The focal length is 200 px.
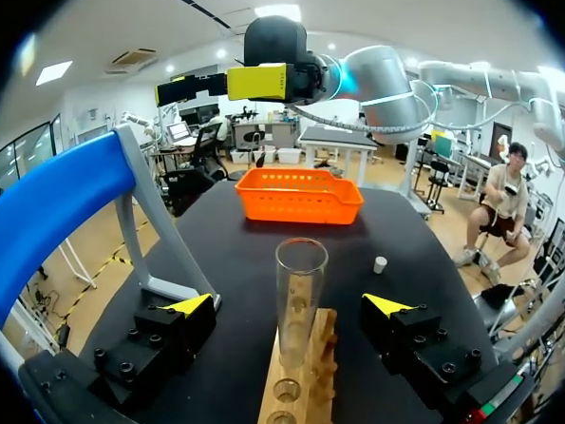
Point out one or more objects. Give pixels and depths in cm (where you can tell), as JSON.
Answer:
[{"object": "test tube", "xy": [301, 271]}, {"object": "wooden rack", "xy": [317, 375], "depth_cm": 16.6}]

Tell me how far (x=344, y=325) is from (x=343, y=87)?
0.38 metres

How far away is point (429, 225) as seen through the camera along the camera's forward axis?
1823mm

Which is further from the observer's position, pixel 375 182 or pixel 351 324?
pixel 375 182

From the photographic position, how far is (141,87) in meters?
3.57

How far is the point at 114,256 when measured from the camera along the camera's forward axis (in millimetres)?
1410

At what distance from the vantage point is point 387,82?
0.771 feet

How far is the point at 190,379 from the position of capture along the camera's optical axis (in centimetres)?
16.5

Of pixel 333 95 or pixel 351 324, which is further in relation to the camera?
pixel 333 95

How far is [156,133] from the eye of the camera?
83.58 inches

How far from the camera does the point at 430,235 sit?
426 mm

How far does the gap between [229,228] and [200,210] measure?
142 mm

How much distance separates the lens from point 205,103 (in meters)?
4.87

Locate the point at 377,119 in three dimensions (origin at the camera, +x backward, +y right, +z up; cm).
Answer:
(-28.9, 15.9, 16.0)

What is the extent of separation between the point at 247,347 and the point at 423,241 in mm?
446

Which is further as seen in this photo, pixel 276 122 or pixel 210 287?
pixel 276 122

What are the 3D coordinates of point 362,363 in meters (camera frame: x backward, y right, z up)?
(-0.188, 0.101, -0.191)

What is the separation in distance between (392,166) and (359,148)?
107.09 inches
